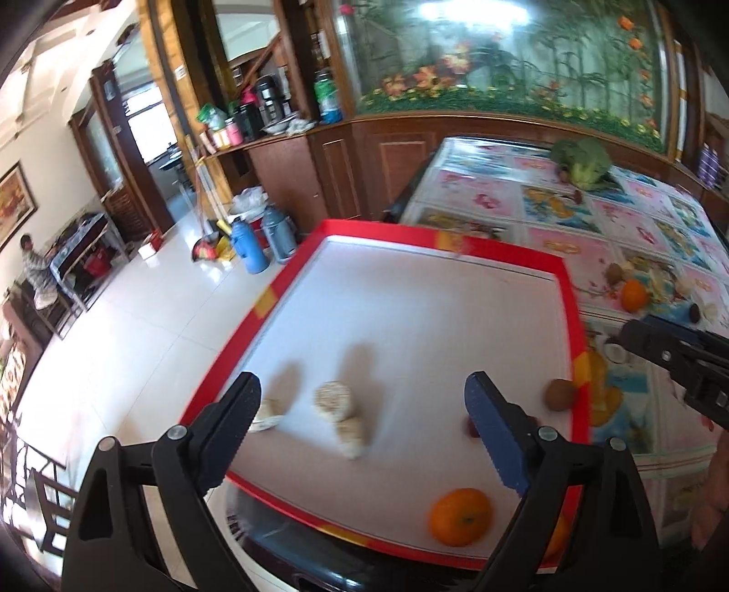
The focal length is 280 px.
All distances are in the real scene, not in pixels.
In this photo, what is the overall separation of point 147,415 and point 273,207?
1354mm

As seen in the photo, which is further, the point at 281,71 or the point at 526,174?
the point at 281,71

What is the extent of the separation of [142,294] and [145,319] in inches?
16.71

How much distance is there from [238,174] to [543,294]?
206.3 centimetres

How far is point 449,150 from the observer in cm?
52.3

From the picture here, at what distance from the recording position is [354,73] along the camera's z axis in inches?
42.30

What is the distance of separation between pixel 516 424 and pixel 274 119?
1.825 meters

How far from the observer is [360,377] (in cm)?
19.7

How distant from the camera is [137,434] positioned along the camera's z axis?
960 mm

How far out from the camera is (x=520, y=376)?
0.178 meters

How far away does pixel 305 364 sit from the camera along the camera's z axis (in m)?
0.210

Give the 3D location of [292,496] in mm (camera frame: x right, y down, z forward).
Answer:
(-44, 124, 142)

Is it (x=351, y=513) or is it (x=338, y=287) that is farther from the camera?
(x=338, y=287)

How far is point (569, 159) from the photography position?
35.4 centimetres

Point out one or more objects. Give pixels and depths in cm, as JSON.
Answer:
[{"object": "red-rimmed tray", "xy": [510, 253], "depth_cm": 24.5}]

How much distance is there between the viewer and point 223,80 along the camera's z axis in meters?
1.339

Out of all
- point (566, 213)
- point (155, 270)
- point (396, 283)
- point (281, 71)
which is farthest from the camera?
point (155, 270)

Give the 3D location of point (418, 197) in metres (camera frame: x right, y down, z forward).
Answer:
(0.080, -0.146, 0.375)
